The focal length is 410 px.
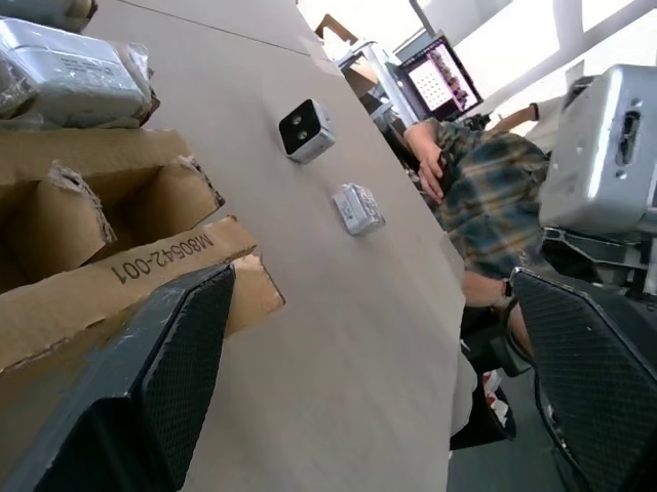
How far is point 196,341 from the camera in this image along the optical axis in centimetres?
7.7

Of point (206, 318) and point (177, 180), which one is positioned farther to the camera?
point (177, 180)

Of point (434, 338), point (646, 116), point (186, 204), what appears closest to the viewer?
point (646, 116)

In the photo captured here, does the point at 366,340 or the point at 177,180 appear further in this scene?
the point at 366,340

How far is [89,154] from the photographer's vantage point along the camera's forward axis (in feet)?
0.410

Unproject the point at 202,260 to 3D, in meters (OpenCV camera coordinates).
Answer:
(-0.044, 0.005, 0.141)

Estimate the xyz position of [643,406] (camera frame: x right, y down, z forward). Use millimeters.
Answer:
(47, 24, 60)

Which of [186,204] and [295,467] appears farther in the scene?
[295,467]

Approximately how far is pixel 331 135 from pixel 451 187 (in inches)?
29.45

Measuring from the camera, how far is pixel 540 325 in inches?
3.56

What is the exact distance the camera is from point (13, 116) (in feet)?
0.352

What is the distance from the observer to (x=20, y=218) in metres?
0.111

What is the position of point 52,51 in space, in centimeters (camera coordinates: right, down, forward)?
(-8.2, -5.8, 11.8)

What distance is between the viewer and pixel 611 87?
0.109 m

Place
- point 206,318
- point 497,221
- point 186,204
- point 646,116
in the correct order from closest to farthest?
point 206,318
point 646,116
point 186,204
point 497,221

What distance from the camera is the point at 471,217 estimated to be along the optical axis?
37.55 inches

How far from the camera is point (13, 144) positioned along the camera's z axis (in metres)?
0.105

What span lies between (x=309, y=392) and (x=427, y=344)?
0.189m

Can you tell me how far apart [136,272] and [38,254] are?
26mm

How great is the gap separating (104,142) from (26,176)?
0.032m

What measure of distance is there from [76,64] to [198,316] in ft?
0.321

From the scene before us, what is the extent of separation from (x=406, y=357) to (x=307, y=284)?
0.381ft

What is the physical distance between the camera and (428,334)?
0.385 m
